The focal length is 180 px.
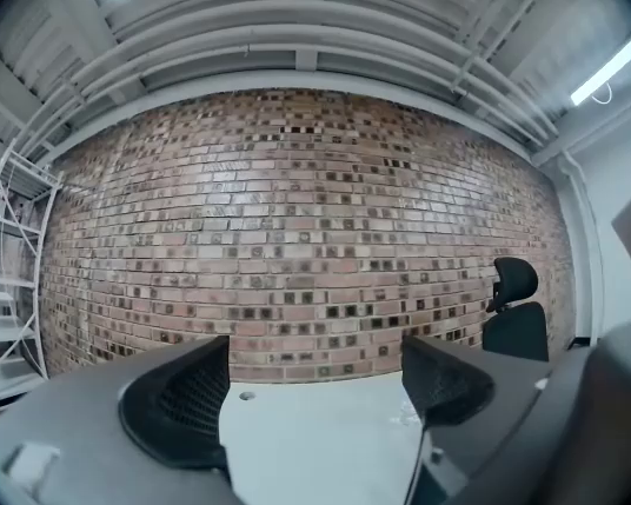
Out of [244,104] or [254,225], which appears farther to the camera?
[244,104]

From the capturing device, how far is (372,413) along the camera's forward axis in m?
0.387

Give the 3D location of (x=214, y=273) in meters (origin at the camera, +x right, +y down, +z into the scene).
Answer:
(-0.393, 0.082, 0.637)

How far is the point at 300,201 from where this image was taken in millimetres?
727

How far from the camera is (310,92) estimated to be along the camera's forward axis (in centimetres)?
88.2

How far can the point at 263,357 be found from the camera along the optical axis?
23.38 inches

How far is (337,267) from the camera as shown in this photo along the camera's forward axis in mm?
688

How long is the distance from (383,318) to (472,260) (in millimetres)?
612

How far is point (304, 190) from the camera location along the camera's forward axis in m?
0.739

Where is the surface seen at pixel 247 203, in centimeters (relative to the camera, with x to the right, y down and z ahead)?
(-28.3, -20.8, 70.5)

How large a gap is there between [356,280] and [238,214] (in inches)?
21.60

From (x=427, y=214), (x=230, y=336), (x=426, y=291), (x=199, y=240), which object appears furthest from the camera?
(x=427, y=214)

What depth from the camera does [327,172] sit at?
768 mm

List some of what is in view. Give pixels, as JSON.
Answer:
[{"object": "table", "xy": [316, 464]}]

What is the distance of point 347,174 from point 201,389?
85.5cm

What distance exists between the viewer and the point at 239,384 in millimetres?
544

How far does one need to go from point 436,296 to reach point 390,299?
24.3cm

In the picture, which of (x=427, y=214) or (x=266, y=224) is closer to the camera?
(x=266, y=224)
